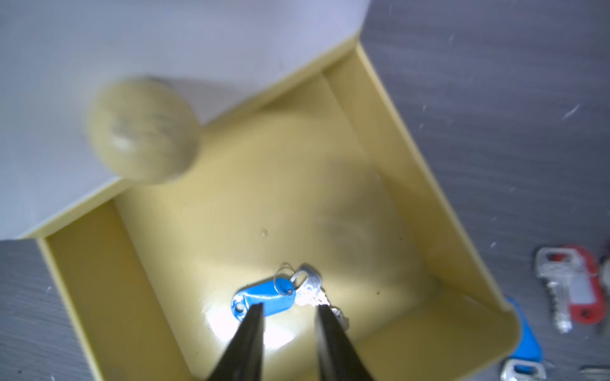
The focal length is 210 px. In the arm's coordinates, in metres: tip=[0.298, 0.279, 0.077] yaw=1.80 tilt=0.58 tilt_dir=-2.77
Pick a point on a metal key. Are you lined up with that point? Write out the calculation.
Metal key: at (310, 292)
Where the gripper would land: (304, 276)
Gap right in the picture ≈ 0.005 m
Gap up in the picture ≈ -0.011 m
Picture right, in the arm's axes = (cos(yaw), sin(yaw)) = (cos(1.80), sin(1.80)) = (-0.227, 0.974)
Picture up, in the arm's axes = (-sin(yaw), cos(yaw)) = (-0.974, -0.227)
Move = gap right × picture right + gap up × picture up = 0.005 × (-0.227, 0.974) + (-0.011) × (-0.974, -0.227) = (0.010, 0.007) m
Goal = tip + move = (0.298, 0.279) + (0.010, 0.007) = (0.308, 0.286) m
Length of the move = √(0.010² + 0.007²) = 0.012 m
Lined up (within 0.02 m)? 0.012 < 0.02, so yes
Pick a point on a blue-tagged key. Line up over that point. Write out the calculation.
Blue-tagged key: at (276, 297)
Where the gripper would land: (304, 276)
Gap right in the picture ≈ -0.020 m
Gap up in the picture ≈ -0.014 m
Picture right, in the arm's axes = (cos(yaw), sin(yaw)) = (cos(1.80), sin(1.80)) = (-0.227, 0.974)
Picture up, in the arm's axes = (-sin(yaw), cos(yaw)) = (-0.974, -0.227)
Move = gap right × picture right + gap up × picture up = -0.020 × (-0.227, 0.974) + (-0.014) × (-0.974, -0.227) = (0.018, -0.016) m
Goal = tip + move = (0.298, 0.279) + (0.018, -0.016) = (0.316, 0.263) m
Length of the move = √(0.018² + (-0.016)²) = 0.024 m
Lined up to begin with (within 0.02 m)? 0.024 ≥ 0.02, so no
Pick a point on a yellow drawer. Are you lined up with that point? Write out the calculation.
Yellow drawer: at (308, 183)
Where the gripper would land: (304, 276)
Gap right in the picture ≈ 0.002 m
Gap up in the picture ≈ 0.063 m
Picture right, in the arm's axes = (cos(yaw), sin(yaw)) = (cos(1.80), sin(1.80)) = (-0.227, 0.974)
Picture up, in the arm's axes = (-sin(yaw), cos(yaw)) = (-0.974, -0.227)
Move = gap right × picture right + gap up × picture up = 0.002 × (-0.227, 0.974) + 0.063 × (-0.974, -0.227) = (-0.062, -0.012) m
Goal = tip + move = (0.298, 0.279) + (-0.062, -0.012) = (0.236, 0.267) m
Length of the move = √((-0.062)² + (-0.012)²) = 0.063 m
Lined up (within 0.02 m)? 0.063 ≥ 0.02, so no
